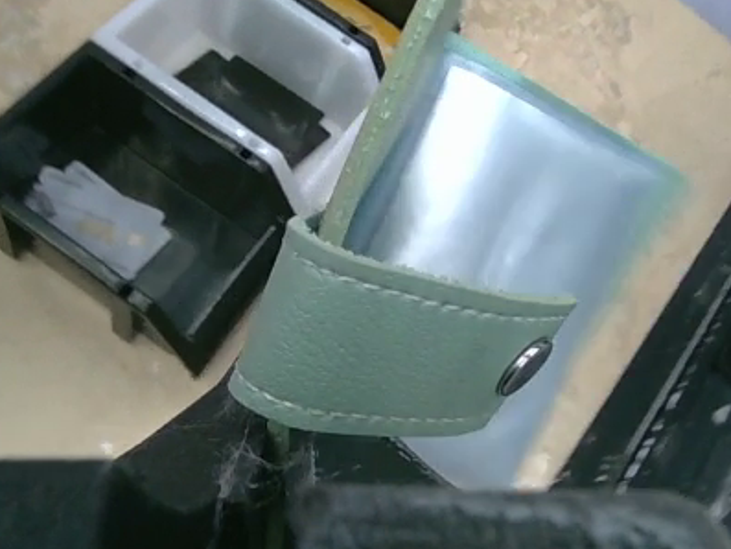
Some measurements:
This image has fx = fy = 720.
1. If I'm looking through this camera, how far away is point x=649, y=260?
59.8 cm.
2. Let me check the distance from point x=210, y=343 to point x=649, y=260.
37.1 cm.
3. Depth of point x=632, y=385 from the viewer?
55.0 cm.
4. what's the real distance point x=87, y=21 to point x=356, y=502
57.4 cm.
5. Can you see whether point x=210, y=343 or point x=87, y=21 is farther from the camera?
Point x=87, y=21.
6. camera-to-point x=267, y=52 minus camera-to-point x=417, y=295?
44.1 cm.
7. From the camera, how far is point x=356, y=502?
3.3 cm.
